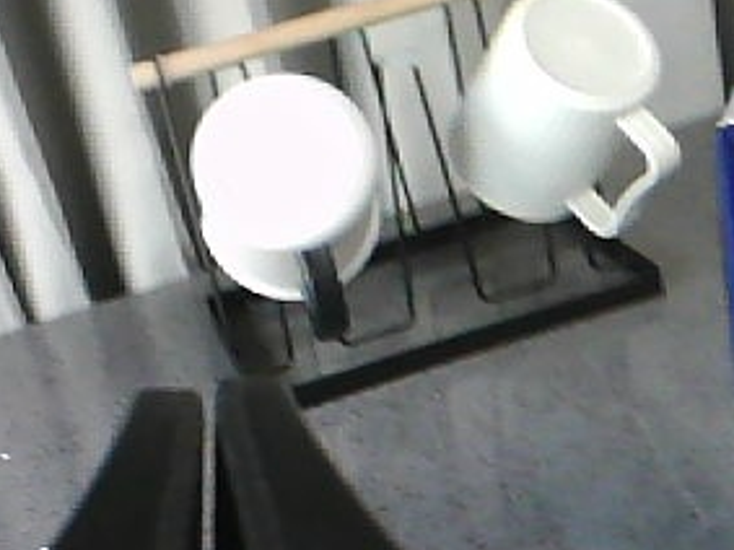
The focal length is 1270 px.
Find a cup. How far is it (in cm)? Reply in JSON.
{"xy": [564, 81], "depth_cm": 60.4}
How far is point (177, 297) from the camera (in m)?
0.817
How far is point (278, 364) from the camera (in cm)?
68.8
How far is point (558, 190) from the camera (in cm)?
65.8
